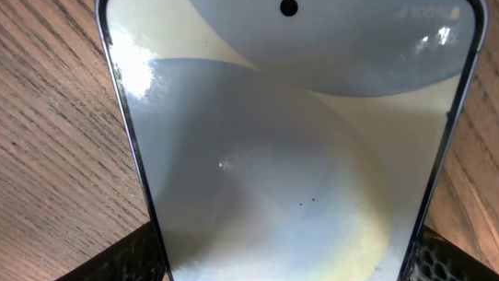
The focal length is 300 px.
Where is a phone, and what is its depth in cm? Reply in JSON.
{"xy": [291, 76], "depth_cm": 6.3}
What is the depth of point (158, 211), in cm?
8.3
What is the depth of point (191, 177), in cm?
7.7
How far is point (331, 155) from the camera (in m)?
0.072
